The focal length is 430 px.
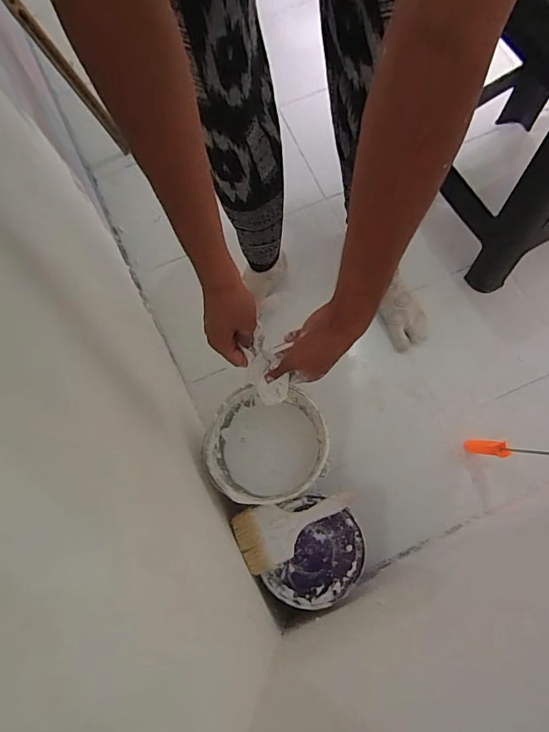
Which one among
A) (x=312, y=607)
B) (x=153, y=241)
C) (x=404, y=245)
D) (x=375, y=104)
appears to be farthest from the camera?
(x=153, y=241)

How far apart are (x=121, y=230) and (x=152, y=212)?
0.10 meters

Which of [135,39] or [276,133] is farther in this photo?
[276,133]

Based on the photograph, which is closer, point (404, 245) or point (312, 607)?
point (404, 245)

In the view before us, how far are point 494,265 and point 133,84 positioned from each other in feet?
2.60

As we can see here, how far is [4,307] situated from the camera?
37.7 cm

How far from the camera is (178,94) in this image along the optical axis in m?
0.40

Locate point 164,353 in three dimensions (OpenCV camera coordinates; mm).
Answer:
(-247, -20, 1009)

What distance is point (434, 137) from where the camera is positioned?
0.34 metres

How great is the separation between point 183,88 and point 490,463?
0.81 m

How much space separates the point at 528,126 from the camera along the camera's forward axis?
1114 mm

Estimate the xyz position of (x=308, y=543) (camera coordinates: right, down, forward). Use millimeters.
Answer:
(57, 291, 673)

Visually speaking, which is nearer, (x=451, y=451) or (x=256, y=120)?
(x=256, y=120)

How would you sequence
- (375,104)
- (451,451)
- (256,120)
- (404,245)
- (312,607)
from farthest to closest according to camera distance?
(451,451), (256,120), (312,607), (404,245), (375,104)

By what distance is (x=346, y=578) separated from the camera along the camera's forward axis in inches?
25.34

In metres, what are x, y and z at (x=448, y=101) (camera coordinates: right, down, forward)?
(0.128, -0.189, 0.330)

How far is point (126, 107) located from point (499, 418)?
0.85 metres

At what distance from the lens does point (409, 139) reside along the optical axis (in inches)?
13.79

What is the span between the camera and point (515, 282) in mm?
1015

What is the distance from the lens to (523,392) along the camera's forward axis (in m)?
0.93

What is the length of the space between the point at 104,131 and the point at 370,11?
2.708ft

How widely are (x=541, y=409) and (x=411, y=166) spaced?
75.7 centimetres

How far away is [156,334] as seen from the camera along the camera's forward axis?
1.02 meters
